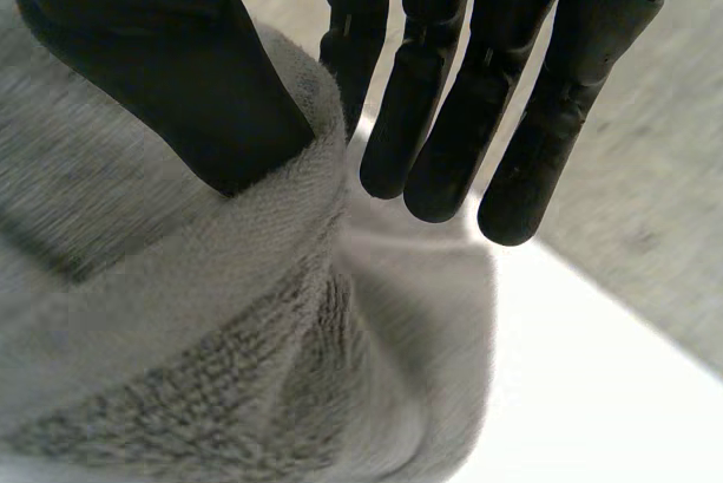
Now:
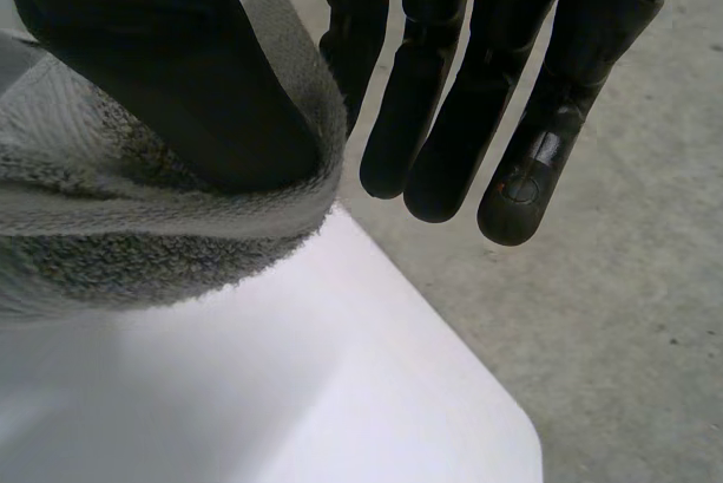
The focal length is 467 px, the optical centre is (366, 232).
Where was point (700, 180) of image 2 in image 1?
out of view
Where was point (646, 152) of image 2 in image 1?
out of view
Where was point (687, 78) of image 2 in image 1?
out of view
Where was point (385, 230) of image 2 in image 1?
[686, 327]
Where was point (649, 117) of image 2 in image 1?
out of view
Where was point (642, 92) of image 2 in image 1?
out of view
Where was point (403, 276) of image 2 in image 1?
out of view
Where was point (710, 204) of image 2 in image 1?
out of view
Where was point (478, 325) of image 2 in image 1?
out of view
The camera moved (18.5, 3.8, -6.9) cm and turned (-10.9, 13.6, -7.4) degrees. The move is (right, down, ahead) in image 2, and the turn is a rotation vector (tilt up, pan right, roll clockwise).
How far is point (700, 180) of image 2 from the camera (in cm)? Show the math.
Same point in image 1: out of view, so can't triangulate
Depth by eye ≈ 52.2 cm
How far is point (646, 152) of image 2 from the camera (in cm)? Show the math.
Same point in image 1: out of view, so can't triangulate
Depth by eye ≈ 53.3 cm
